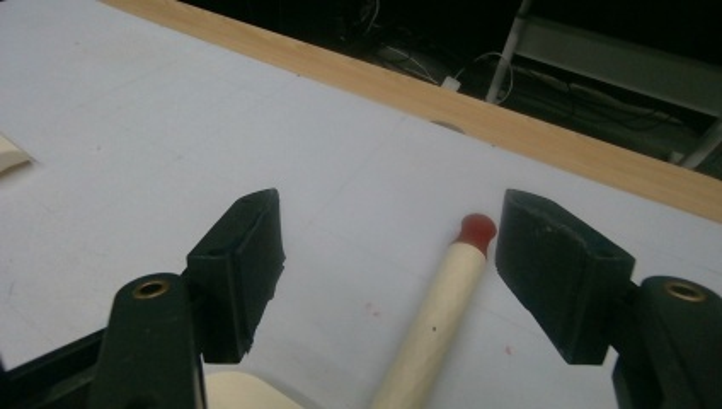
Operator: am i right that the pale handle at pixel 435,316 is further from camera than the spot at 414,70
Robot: no
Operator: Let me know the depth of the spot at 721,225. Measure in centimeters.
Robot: 25.9 centimeters
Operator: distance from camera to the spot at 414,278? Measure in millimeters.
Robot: 218 millimeters
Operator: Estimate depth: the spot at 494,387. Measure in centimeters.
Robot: 17.9 centimeters
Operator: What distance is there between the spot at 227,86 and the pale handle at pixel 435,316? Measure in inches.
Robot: 11.2 inches
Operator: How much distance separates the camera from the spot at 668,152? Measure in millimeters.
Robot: 1467 millimeters
